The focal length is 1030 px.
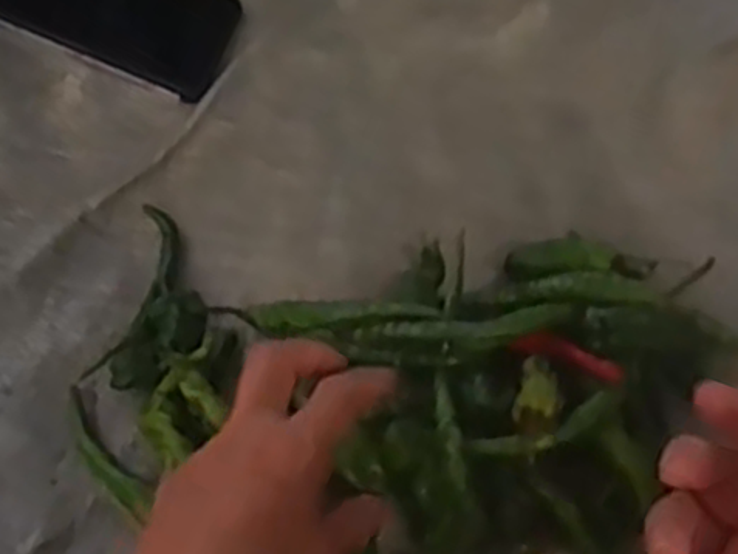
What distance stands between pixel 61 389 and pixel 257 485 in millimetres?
166

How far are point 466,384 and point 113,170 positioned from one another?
0.234 m

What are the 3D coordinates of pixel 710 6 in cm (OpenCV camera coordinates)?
(18.4, -14.5, 55.4)

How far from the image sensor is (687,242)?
0.531 metres

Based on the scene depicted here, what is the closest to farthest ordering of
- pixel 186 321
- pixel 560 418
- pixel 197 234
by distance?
pixel 560 418 → pixel 186 321 → pixel 197 234

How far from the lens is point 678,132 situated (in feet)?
1.808

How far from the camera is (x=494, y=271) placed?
54.6 cm

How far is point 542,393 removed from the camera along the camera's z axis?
441mm

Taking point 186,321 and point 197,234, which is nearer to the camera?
point 186,321

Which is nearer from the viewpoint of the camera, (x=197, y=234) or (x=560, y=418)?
(x=560, y=418)

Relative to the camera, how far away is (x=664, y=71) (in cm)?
56.3

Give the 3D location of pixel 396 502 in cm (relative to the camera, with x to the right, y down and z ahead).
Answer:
(1.2, 10.0, 46.1)

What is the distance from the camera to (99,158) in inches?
22.78

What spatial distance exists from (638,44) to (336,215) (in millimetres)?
196

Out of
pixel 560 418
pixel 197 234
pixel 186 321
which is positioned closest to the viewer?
pixel 560 418

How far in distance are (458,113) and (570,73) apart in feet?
0.223

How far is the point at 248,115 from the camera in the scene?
1.945ft

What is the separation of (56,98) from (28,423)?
201mm

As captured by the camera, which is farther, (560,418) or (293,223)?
(293,223)

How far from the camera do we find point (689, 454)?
0.373m

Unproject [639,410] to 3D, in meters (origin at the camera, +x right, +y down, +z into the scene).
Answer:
(0.131, 0.065, 0.501)

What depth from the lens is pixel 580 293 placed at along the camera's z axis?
48.0 centimetres

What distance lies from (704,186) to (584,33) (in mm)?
123
